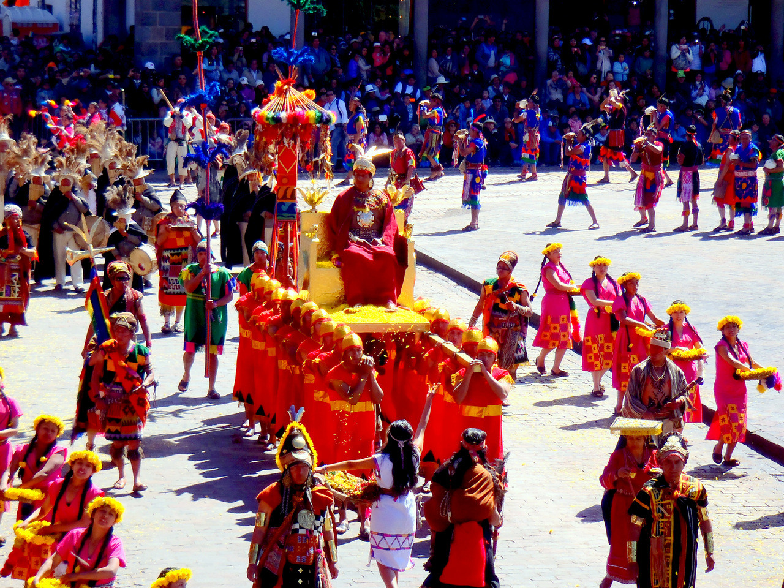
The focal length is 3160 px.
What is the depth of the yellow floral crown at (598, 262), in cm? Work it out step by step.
Opposite edges: (589, 263), (611, 261)
Real size ≈ 25.4 cm
Size in pixels = √((611 − 589)² + (263 − 261)²) = 22 px
Depth = focal length × real size ÷ size in pixels = 3160 × 25.4 ÷ 22 = 3648.4 cm
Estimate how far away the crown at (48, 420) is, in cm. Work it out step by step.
Opposite edges: (33, 420), (64, 430)
Real size ≈ 25.2 cm
Size in pixels = √((64 − 33)² + (430 − 420)²) = 33 px
Depth = focal length × real size ÷ size in pixels = 3160 × 25.2 ÷ 33 = 2413.1 cm
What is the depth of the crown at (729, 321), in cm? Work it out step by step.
Opposite edges: (717, 323), (742, 322)
Real size ≈ 25.8 cm
Size in pixels = √((742 − 717)² + (323 − 322)²) = 25 px
Depth = focal length × real size ÷ size in pixels = 3160 × 25.8 ÷ 25 = 3261.1 cm
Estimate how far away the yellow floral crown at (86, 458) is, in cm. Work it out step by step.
Opposite edges: (66, 459), (102, 464)
Real size ≈ 26.9 cm
Size in pixels = √((102 − 66)² + (464 − 459)²) = 36 px
Depth = focal length × real size ÷ size in pixels = 3160 × 26.9 ÷ 36 = 2361.2 cm
